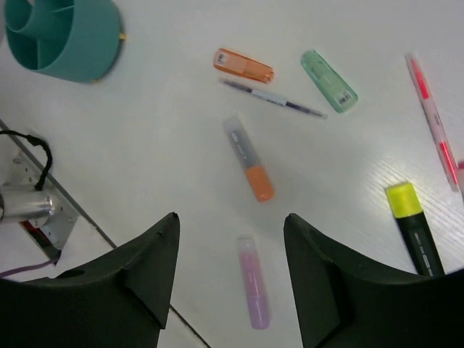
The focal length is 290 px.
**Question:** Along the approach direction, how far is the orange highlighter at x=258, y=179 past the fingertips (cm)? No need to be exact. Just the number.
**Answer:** 15

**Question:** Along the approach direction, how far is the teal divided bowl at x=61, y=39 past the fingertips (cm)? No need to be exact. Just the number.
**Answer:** 34

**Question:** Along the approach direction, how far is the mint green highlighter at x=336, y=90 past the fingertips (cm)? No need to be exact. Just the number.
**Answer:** 20

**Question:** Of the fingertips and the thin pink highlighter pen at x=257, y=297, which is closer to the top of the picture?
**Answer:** the fingertips

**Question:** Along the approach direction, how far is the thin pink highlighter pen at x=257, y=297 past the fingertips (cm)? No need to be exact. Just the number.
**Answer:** 4

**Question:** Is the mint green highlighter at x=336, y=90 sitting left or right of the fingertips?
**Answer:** right

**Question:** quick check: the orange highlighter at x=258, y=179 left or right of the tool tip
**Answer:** right

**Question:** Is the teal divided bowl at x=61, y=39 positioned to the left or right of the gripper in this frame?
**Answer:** left

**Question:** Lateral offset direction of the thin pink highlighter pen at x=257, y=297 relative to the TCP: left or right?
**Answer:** right

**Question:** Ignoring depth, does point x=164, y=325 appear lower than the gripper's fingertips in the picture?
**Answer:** yes

